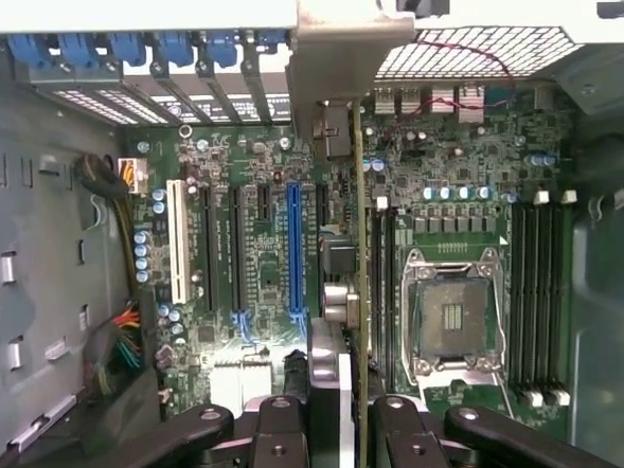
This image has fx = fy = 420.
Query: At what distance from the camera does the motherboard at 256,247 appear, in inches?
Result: 11.8 in
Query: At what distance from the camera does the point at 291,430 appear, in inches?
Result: 3.6 in
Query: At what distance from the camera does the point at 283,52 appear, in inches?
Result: 7.4 in
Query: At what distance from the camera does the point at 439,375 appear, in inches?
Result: 11.9 in
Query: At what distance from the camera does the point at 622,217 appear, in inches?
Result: 10.4 in
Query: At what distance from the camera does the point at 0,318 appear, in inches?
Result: 6.8 in
